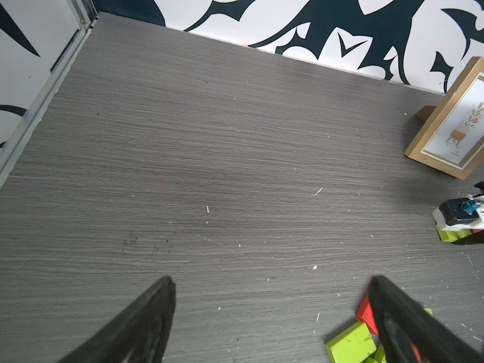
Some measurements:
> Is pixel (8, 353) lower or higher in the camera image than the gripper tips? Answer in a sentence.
In the camera image, pixel (8, 353) appears lower than the gripper tips.
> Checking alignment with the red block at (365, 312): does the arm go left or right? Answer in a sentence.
Compared with the jaws, the red block at (365, 312) is off to the right.
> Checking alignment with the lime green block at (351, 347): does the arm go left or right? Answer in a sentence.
Compared with the jaws, the lime green block at (351, 347) is off to the right.
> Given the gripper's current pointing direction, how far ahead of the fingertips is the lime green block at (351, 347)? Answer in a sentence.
The approach-axis offset between the TCP and the lime green block at (351, 347) is 7 cm.
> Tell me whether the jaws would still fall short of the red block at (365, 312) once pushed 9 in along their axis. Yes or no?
no
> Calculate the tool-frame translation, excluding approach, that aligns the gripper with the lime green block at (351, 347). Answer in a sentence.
To center the lime green block at (351, 347) on the tool axis, the gripper moves 10 cm right and 21 cm down.
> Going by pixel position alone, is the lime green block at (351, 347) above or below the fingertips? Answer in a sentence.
The lime green block at (351, 347) appears below the fingertips in the image.
